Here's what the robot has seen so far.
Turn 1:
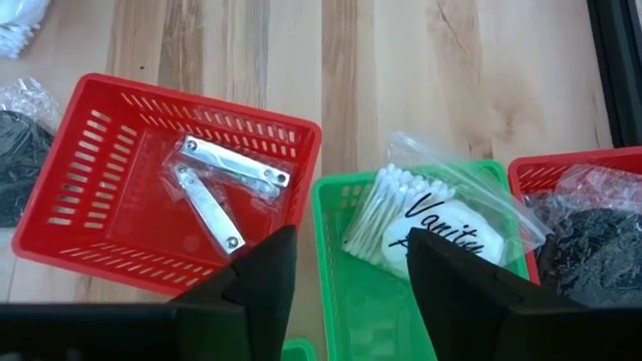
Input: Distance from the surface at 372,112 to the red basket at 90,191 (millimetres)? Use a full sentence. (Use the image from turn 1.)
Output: The direct distance between the red basket at 90,191 and the surface at 372,112 works out to 207 millimeters.
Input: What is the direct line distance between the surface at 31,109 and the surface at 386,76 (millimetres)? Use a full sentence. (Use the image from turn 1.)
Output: Taking depth into account, the surface at 31,109 and the surface at 386,76 are 283 millimeters apart.
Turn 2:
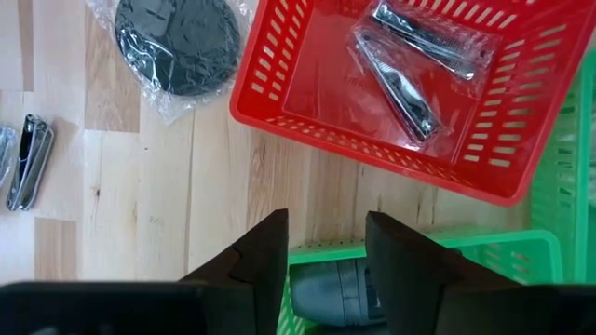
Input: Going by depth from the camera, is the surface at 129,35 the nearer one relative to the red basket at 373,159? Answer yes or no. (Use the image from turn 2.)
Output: no
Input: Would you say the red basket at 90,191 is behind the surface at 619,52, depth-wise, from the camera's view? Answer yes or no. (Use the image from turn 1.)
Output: no
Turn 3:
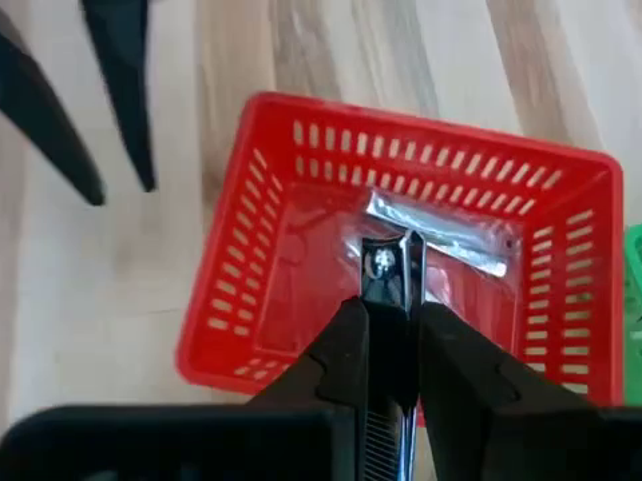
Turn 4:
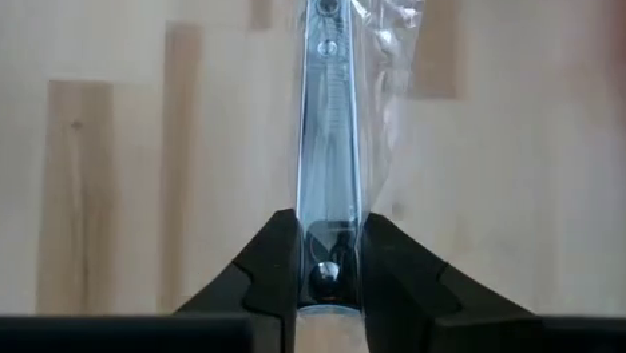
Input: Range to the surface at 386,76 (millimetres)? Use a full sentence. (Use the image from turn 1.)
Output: Along the camera's viewing axis, the surface at 386,76 is 262 millimeters out.
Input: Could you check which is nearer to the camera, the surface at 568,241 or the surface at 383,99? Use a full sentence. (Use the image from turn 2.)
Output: Looking at the surface at 568,241 and the surface at 383,99, the camera sits closer to the surface at 568,241.
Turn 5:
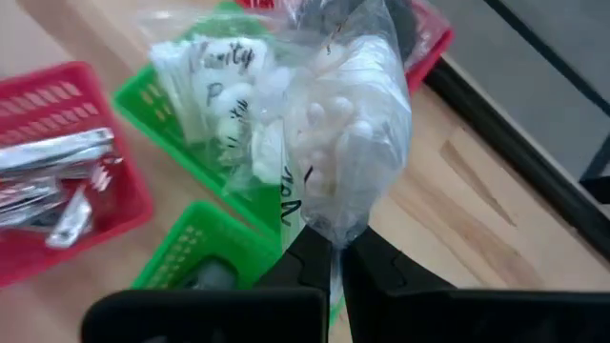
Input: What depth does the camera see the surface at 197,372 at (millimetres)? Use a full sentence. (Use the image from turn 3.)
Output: The z-distance from the camera to the surface at 197,372 is 146 millimeters.
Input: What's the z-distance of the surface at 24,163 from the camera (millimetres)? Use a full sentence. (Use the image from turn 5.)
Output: Measured from the camera, the surface at 24,163 is 217 millimeters away.
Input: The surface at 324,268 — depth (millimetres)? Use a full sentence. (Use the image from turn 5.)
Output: Along the camera's viewing axis, the surface at 324,268 is 67 millimeters out.
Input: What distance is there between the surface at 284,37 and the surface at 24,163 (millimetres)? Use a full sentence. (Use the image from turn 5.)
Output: From the surface at 284,37 to the surface at 24,163 it is 205 millimeters.
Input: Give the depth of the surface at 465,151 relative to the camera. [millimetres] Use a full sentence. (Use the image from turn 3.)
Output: The surface at 465,151 sits 177 millimeters from the camera.
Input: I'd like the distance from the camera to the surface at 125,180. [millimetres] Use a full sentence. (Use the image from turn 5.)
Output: The distance from the camera to the surface at 125,180 is 233 millimeters.
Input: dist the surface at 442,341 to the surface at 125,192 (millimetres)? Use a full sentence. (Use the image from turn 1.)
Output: The direct distance between the surface at 442,341 and the surface at 125,192 works out to 237 millimeters.
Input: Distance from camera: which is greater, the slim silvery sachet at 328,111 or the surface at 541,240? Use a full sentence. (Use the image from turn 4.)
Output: Checking the slim silvery sachet at 328,111 against the surface at 541,240, the farther from the camera turns out to be the surface at 541,240.
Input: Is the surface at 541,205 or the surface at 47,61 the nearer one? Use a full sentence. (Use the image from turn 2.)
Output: The surface at 541,205 and the surface at 47,61 differ in depth, and the closer of them is the surface at 541,205.
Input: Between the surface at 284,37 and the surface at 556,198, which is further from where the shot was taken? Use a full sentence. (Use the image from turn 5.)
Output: Between the surface at 284,37 and the surface at 556,198, the one that lies farther from the camera is the surface at 556,198.
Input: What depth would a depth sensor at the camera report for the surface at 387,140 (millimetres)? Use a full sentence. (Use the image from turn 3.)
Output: The surface at 387,140 lies at roughly 182 millimeters from the camera.
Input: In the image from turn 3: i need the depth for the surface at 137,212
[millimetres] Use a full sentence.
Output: From where the picture was taken, the surface at 137,212 is about 224 millimeters away.
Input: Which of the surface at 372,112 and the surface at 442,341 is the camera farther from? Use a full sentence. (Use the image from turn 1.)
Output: In terms of distance to the camera, between the surface at 372,112 and the surface at 442,341 the larger belongs to the surface at 372,112.
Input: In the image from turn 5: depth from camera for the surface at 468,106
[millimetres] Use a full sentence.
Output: From where the picture was taken, the surface at 468,106 is about 304 millimeters away.
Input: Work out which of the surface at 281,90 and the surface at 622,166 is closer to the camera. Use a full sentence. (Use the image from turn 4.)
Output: Between the surface at 281,90 and the surface at 622,166, the one closer to the camera is the surface at 281,90.
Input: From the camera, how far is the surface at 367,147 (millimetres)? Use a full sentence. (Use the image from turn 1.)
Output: The estimated depth of the surface at 367,147 from the camera is 250 millimeters.
